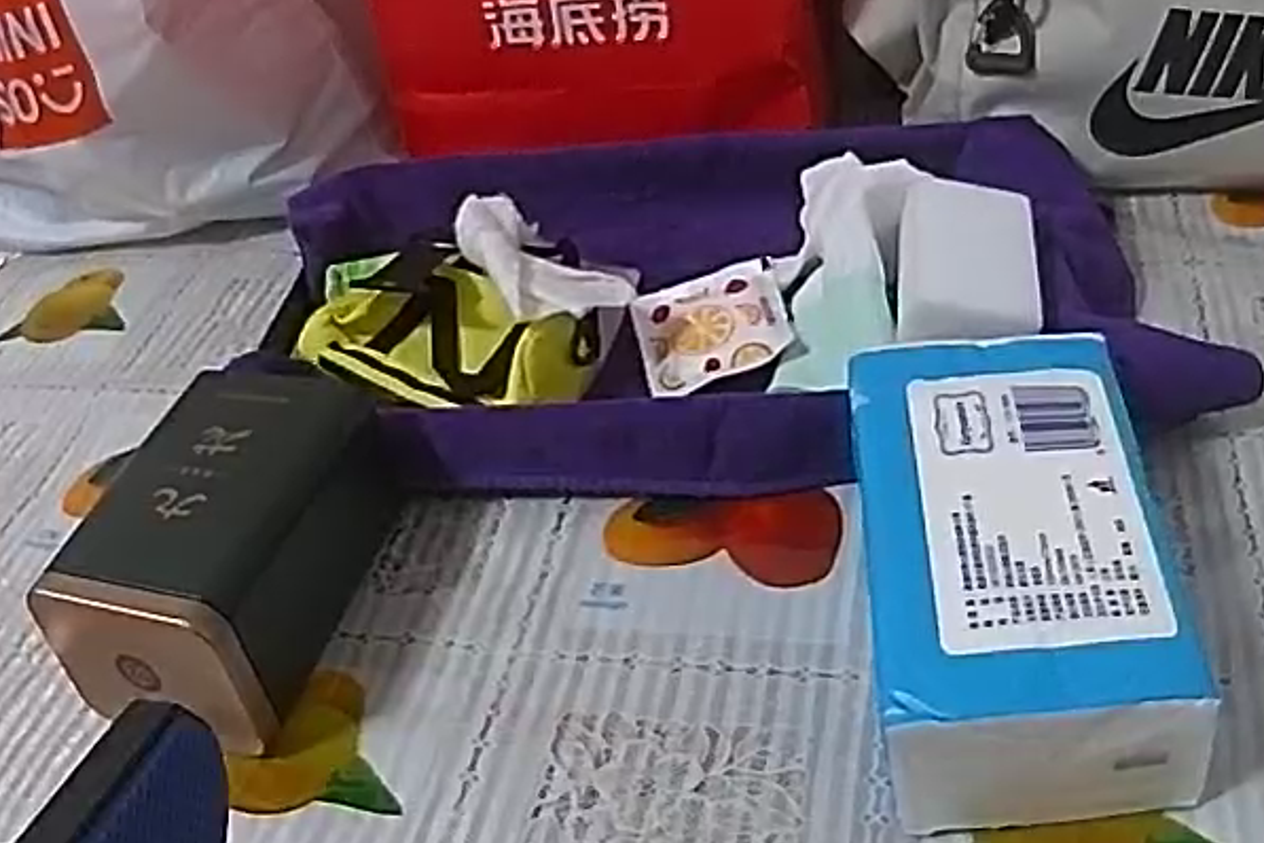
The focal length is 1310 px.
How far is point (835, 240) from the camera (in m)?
0.52
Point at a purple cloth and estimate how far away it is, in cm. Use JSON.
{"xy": [689, 206], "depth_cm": 63.0}
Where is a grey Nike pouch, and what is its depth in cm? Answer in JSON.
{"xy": [1218, 5], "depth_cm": 57.5}
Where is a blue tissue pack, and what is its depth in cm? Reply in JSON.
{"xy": [1042, 674], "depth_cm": 32.4}
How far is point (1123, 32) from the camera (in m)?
0.59
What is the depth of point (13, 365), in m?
0.58
